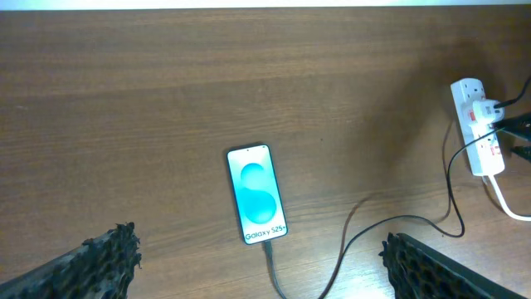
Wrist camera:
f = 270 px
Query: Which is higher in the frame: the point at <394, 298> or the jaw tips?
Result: The jaw tips.
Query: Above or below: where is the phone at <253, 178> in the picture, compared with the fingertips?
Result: Above.
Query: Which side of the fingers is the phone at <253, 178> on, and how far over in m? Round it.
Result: Left by 0.02 metres.
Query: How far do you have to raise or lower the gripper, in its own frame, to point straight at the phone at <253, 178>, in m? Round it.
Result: Down by 0.17 metres.
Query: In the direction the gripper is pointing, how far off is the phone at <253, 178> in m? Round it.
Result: 0.32 metres.
